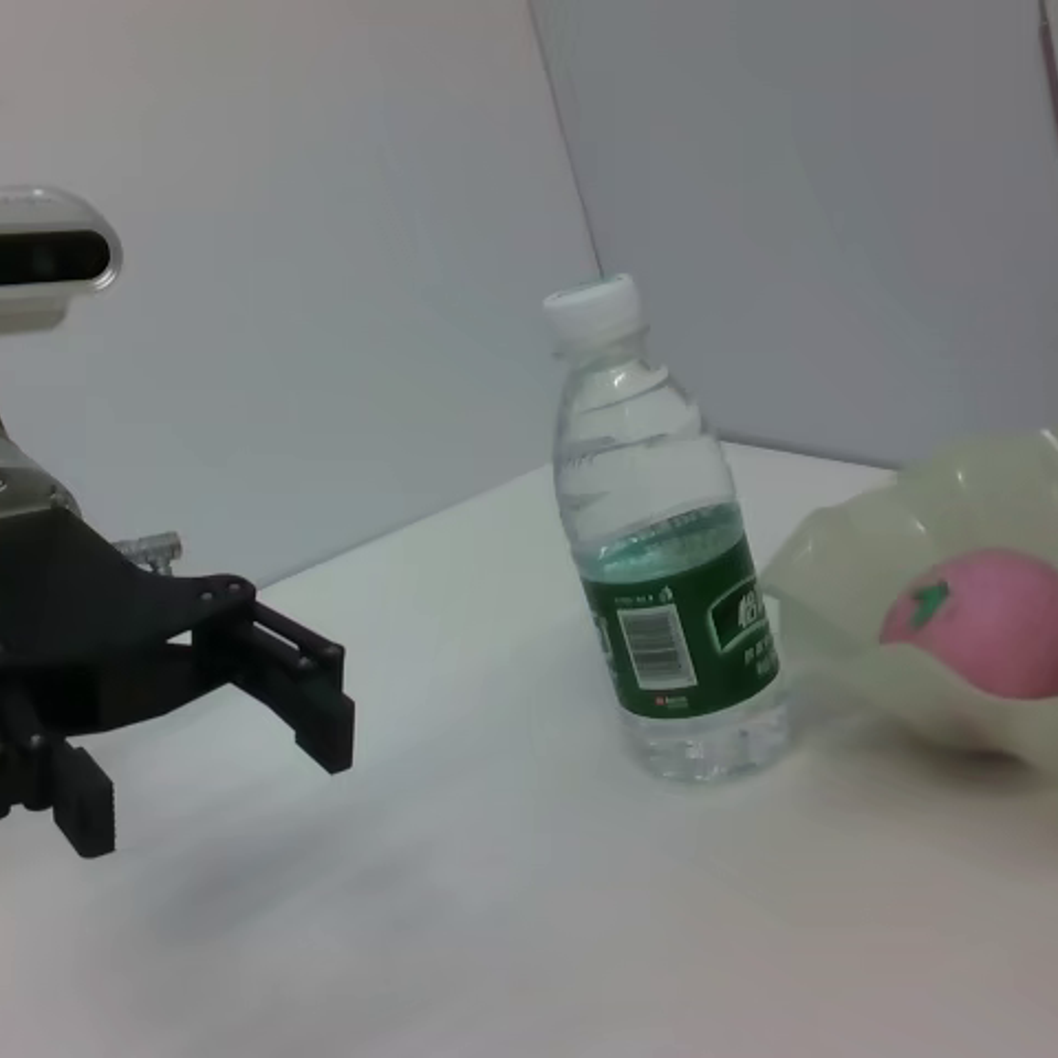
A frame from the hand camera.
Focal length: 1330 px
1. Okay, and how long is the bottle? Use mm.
The longest side of the bottle is approximately 179 mm.
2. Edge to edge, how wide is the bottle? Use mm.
The real-world width of the bottle is close to 58 mm.
